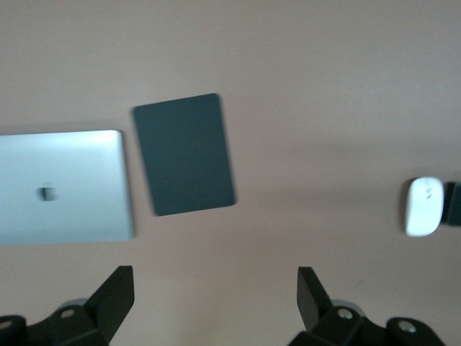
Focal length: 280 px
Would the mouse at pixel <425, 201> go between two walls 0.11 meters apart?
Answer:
Yep.
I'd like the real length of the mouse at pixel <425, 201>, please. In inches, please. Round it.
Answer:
Probably 4 inches.
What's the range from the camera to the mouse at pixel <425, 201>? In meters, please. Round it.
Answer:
About 0.50 meters from the camera.
